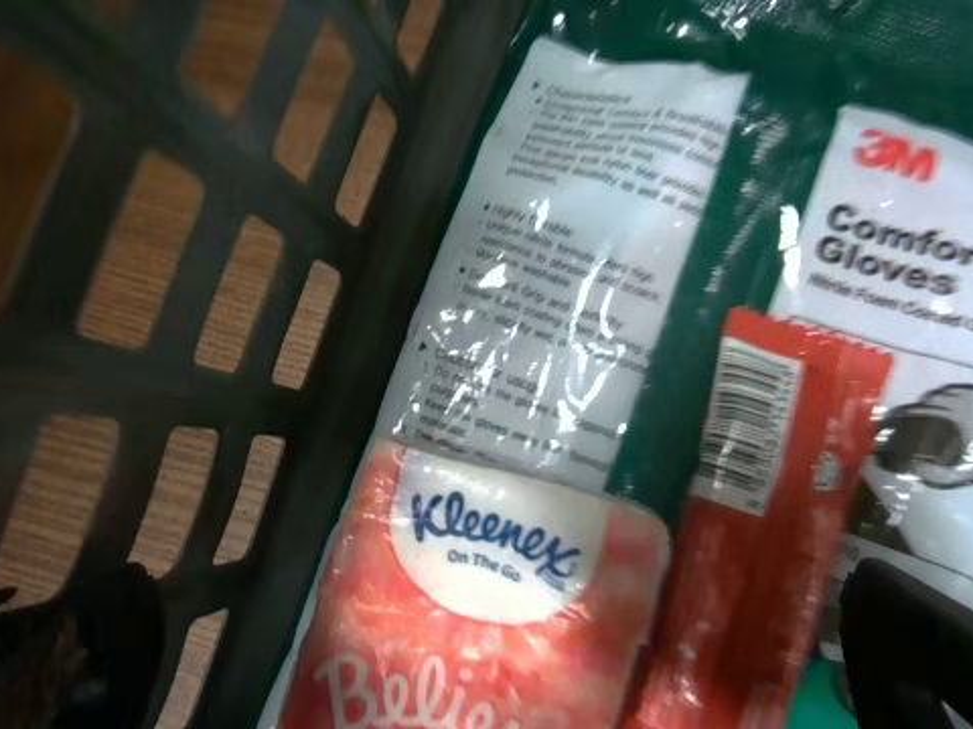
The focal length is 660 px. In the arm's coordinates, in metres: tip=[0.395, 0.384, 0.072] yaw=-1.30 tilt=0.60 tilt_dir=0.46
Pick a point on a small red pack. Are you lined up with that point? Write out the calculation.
Small red pack: at (799, 381)
Where the gripper would land if lowered vertically: (511, 579)
Gap right in the image ≈ 0.052 m
Gap up in the image ≈ 0.034 m
Image right, in the arm's axes = (cos(yaw), sin(yaw)) = (cos(-1.30), sin(-1.30)) = (0.267, -0.964)
Image up, in the arm's axes = (-sin(yaw), cos(yaw)) = (0.964, 0.267)
Move = gap right · image right + gap up · image up = 0.052 · (0.267, -0.964) + 0.034 · (0.964, 0.267) = (0.047, -0.041) m
Goal = tip + move = (0.395, 0.384) + (0.047, -0.041) = (0.442, 0.343) m
Distance to move = √(0.047² + (-0.041)²) = 0.062 m
Lined up (within 0.02 m)? 0.062 ≥ 0.02, so no
